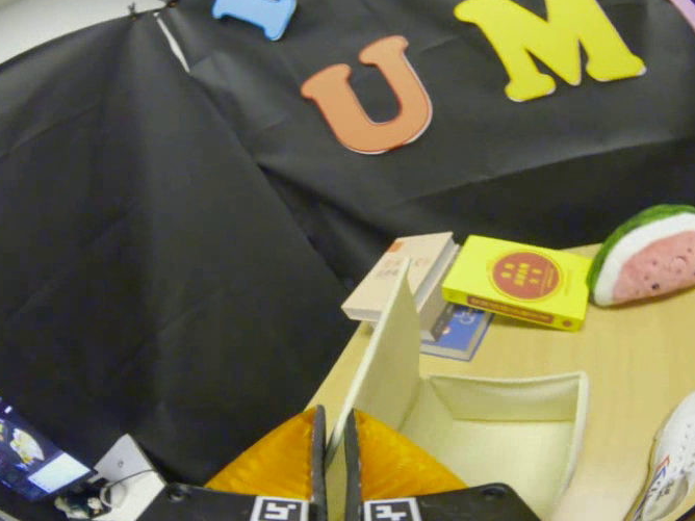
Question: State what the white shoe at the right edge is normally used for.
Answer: Wearing on a foot

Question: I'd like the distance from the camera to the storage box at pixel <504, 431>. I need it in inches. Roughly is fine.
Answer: Its depth is about 14 inches.

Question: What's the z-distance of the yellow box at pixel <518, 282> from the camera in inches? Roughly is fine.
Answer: It's roughly 22 inches from the lens.

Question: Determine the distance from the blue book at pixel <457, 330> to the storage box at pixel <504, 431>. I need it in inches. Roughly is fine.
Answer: My estimate is 10 inches.

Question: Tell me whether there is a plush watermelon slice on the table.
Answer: Yes, there is a plush watermelon slice on the table.

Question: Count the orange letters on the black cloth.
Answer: One letter

